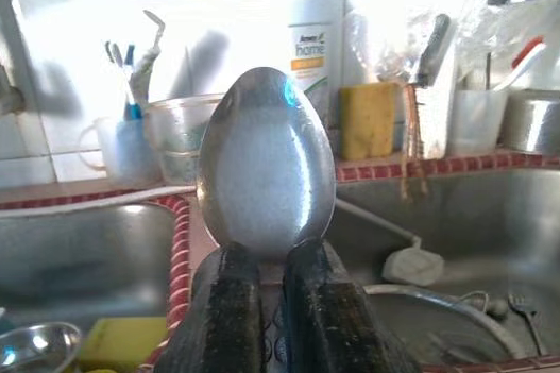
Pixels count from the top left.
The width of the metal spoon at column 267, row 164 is 1.4 in.
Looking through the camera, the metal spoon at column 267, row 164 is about 4.3 in away.
